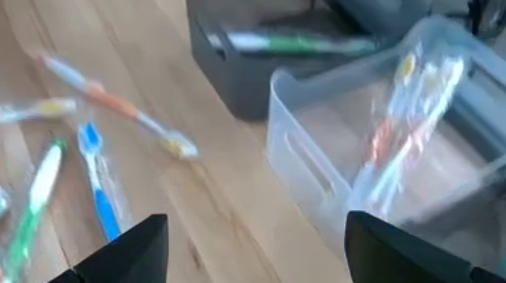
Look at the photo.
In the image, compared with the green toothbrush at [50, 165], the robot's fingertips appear lower.
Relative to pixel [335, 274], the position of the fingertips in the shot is higher.
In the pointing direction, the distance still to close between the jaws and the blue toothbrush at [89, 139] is 24.9 centimeters.
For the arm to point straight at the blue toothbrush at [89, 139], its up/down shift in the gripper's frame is 6.0 centimeters down.
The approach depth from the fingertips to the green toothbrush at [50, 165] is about 22.6 centimeters.
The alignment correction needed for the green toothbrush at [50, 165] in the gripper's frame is 14.8 centimeters to the left and 7.4 centimeters down.
